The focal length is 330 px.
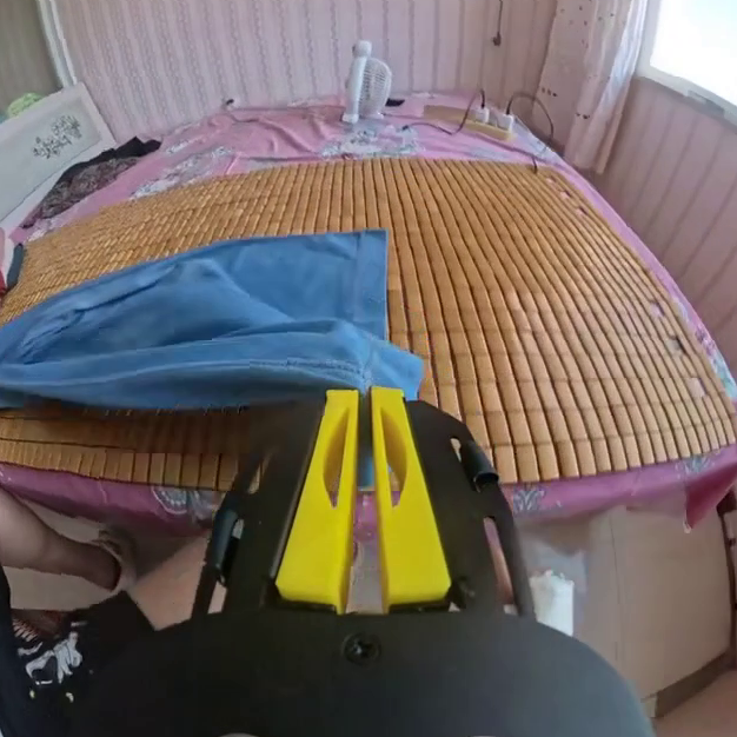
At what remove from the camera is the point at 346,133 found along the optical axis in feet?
3.074

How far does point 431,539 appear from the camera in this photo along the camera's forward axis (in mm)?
64

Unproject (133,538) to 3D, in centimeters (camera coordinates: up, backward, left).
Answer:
(-46.5, -70.7, 66.1)

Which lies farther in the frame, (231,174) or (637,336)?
(231,174)

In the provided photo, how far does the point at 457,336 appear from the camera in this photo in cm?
40.3

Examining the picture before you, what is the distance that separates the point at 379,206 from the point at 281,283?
279 millimetres

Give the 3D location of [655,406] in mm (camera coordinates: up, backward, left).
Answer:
(-43, -330, -372)

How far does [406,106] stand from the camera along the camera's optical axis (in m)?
1.169

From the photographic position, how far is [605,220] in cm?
60.4

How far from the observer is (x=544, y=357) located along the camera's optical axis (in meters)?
0.382

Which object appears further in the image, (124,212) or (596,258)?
(124,212)

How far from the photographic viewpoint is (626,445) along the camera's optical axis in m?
0.305

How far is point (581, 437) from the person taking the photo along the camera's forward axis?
31.4 cm

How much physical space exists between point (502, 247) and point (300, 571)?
0.580 metres

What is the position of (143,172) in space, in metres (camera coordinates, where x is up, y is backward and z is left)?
(0.771, -0.977, 0.865)

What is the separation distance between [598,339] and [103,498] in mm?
702

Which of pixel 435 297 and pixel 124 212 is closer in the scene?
pixel 435 297

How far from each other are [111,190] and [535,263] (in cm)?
140.3

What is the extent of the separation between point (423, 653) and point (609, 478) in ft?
1.231

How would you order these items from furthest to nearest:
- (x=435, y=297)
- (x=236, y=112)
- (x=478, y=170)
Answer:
(x=236, y=112) > (x=478, y=170) > (x=435, y=297)

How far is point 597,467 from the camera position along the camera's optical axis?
0.968 ft

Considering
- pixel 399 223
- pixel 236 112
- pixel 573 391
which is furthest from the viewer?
pixel 236 112

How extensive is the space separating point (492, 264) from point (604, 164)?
130.9 centimetres
